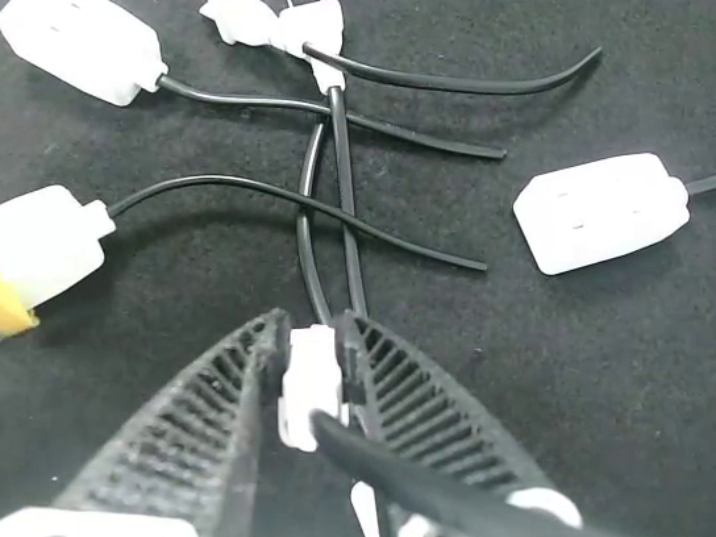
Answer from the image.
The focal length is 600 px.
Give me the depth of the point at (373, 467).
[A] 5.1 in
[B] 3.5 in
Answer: B
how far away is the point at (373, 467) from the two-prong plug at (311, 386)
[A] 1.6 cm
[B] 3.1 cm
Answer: B
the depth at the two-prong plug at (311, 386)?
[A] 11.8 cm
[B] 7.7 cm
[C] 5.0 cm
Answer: A
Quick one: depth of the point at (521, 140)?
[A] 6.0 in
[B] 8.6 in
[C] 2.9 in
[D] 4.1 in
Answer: B
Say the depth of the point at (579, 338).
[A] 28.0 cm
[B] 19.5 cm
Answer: B
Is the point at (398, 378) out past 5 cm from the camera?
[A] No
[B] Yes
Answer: B
